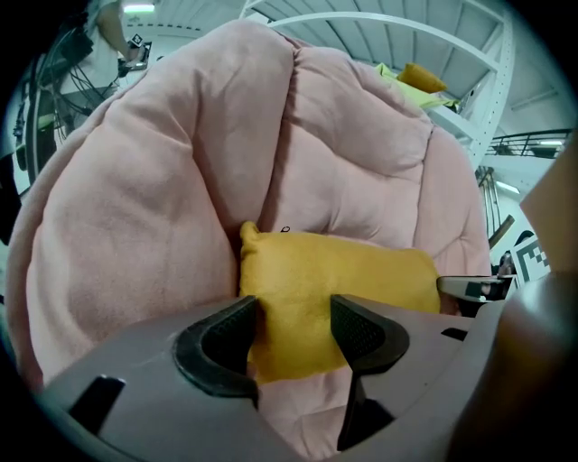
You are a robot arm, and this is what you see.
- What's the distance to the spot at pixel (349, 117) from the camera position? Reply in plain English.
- About 17.4 cm from the camera.
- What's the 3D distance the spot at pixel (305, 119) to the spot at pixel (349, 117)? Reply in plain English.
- The distance is about 7.2 cm.
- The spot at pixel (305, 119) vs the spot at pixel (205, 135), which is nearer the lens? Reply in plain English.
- Should be the spot at pixel (205, 135).
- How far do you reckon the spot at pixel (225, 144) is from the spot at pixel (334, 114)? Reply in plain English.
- 17.6 cm or so.
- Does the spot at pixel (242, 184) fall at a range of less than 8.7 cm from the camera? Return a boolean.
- False
